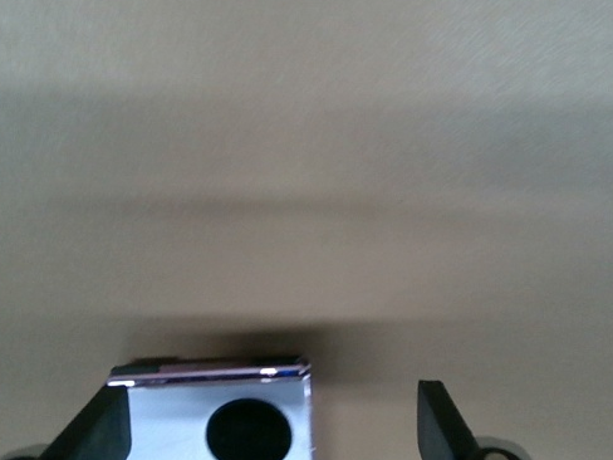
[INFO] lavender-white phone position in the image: <158, 454>
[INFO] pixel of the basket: Basket not found.
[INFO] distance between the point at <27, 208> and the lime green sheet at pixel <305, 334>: Not in this picture.
